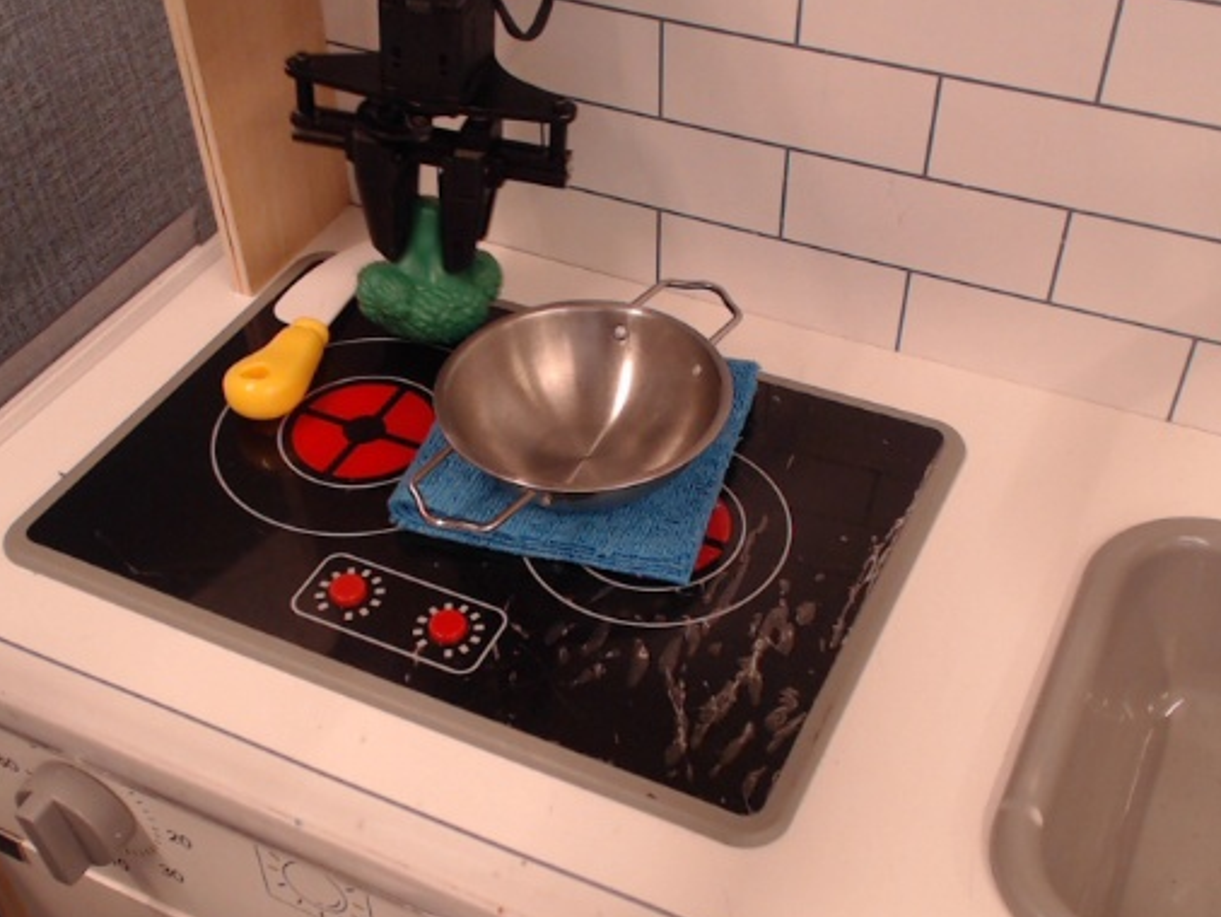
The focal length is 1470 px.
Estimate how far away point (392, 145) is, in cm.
51.3
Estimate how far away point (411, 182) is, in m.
0.547
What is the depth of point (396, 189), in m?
0.530
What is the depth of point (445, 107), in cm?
49.8
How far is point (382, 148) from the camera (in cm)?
51.1
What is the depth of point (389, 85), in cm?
49.7
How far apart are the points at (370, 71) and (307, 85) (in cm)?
2.3
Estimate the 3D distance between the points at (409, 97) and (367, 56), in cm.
3.2
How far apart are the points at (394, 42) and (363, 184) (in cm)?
5.6
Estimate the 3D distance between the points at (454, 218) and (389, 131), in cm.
3.7
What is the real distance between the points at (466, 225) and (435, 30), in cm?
7.2
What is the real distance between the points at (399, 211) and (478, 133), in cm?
4.8
